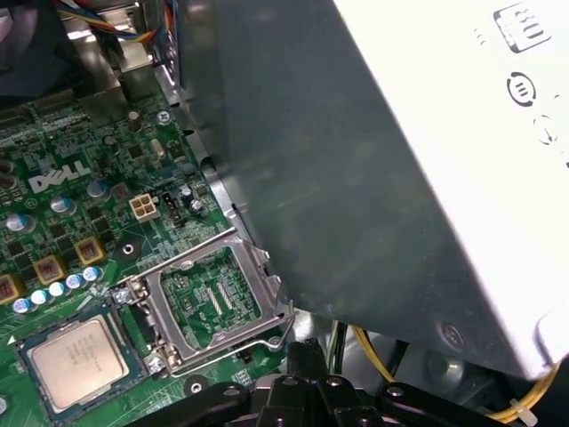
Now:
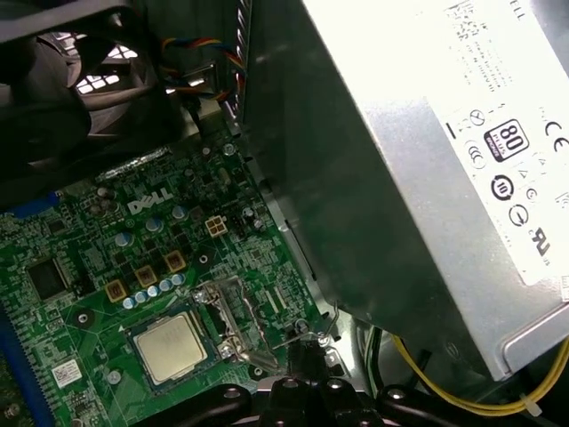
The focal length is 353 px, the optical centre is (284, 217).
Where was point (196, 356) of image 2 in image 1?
[113, 372]
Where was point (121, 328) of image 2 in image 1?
[12, 340]
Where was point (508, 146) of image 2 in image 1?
[526, 34]
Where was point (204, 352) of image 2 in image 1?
[126, 367]
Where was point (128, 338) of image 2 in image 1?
[20, 352]
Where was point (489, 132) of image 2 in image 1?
[499, 12]
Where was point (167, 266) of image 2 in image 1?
[78, 257]
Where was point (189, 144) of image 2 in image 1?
[110, 105]
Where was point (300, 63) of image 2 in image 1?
out of view
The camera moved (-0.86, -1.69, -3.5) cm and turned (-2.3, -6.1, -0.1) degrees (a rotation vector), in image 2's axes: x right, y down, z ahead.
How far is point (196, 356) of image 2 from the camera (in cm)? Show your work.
Match in image 1: (113, 372)
Lens distortion: small
Corrected for the turn = (113, 372) rotated by (2.3, 6.1, 0.1) degrees = (159, 349)
Disparity in x = 159 - 196 = -37 px
Pixels from centre = 159 - 284 = -125 px
Depth = (focal length * move right - pixels from centre * move ahead) / disparity = (353 * (-0.86) - (-125) * (-3.5)) / (-37) = (-303.58 - 437.5) / (-37) = -741.08 / (-37) = 20.0 cm
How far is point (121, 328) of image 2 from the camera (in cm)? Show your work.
Match in image 1: (12, 340)
Lens distortion: small
Corrected for the turn = (12, 340) rotated by (2.3, 6.1, 0.1) degrees = (70, 316)
Disparity in x = 70 - 121 = -51 px
Pixels from centre = 70 - 284 = -214 px
Depth = (focal length * move right - pixels from centre * move ahead) / disparity = (353 * (-0.86) - (-214) * (-3.5)) / (-51) = (-303.58 - 749) / (-51) = -1052.58 / (-51) = 20.6 cm
